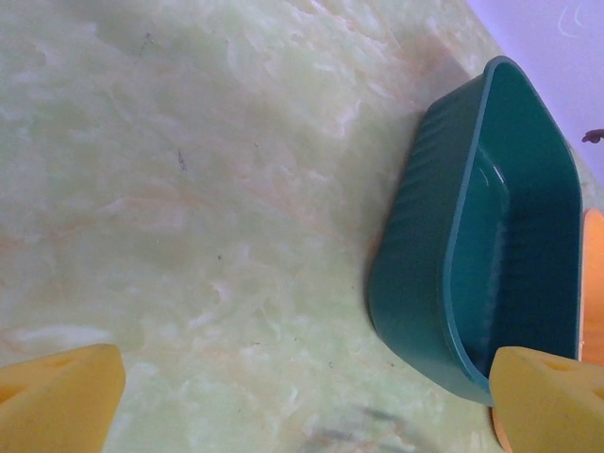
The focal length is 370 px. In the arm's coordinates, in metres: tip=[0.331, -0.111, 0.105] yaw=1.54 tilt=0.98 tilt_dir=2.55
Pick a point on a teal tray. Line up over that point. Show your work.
Teal tray: at (491, 245)
Where the gripper would land: (181, 334)
Offset right in the picture ≈ 0.274 m
Offset up in the picture ≈ 0.077 m
Picture right, in the arm's axes = (cos(yaw), sin(yaw)) = (cos(1.54), sin(1.54)) = (0.031, 1.000)
Picture up, in the arm's axes = (-sin(yaw), cos(yaw)) = (-1.000, 0.031)
Move = offset right × picture right + offset up × picture up = 0.274 × (0.031, 1.000) + 0.077 × (-1.000, 0.031) = (-0.069, 0.276) m
Target = tip + move = (0.331, -0.111) + (-0.069, 0.276) = (0.262, 0.165) m
Distance to move = √((-0.069)² + 0.276²) = 0.284 m
Lined up already (within 0.02 m)? 0.284 ≥ 0.02, so no
